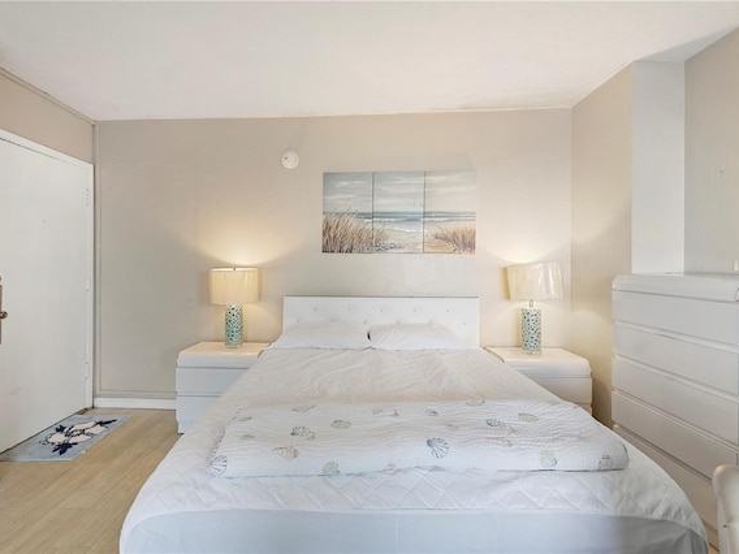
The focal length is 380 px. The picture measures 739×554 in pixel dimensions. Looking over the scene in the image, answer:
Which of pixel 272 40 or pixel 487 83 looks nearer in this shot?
pixel 272 40

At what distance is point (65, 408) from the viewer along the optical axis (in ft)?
9.55

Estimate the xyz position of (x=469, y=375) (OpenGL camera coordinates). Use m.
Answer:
(0.55, -0.54, -2.15)

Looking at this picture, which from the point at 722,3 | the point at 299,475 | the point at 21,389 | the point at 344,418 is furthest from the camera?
the point at 21,389

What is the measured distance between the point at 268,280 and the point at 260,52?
5.51 feet

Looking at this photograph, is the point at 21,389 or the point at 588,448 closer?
the point at 588,448

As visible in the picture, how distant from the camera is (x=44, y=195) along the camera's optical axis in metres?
2.70

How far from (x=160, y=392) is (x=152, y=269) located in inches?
41.3

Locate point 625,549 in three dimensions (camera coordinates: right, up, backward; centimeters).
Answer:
(69, -74, -107)

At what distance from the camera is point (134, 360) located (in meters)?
3.20

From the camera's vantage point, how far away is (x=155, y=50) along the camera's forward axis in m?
2.17

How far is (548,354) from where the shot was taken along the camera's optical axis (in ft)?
9.57

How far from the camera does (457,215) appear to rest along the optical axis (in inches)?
125

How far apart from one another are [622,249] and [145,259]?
11.9 feet

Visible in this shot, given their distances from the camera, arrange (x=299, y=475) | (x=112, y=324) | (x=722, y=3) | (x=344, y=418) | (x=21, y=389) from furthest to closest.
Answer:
(x=112, y=324) > (x=21, y=389) > (x=722, y=3) > (x=344, y=418) > (x=299, y=475)

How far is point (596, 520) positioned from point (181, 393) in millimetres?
2609

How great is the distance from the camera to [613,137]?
2632 mm

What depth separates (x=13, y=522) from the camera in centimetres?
173

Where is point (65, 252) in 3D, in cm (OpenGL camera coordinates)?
(-240, 19, -291)

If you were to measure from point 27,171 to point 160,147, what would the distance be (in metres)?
0.95

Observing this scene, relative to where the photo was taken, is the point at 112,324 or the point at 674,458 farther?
the point at 112,324

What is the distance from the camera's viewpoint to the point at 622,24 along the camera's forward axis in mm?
2051

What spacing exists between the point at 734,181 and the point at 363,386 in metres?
2.26
